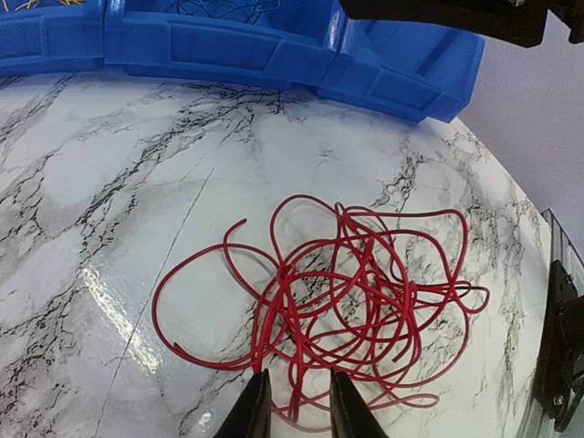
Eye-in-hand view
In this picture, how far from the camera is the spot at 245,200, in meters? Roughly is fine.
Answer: Its depth is about 0.17 meters.
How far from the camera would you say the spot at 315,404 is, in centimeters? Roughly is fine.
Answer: It's roughly 13 centimeters from the lens.
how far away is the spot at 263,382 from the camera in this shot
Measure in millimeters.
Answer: Roughly 83 millimeters.
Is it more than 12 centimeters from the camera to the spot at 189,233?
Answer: Yes.
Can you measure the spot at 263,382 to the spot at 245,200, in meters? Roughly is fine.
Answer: 0.11 meters or so.
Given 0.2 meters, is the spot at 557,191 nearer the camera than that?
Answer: No.
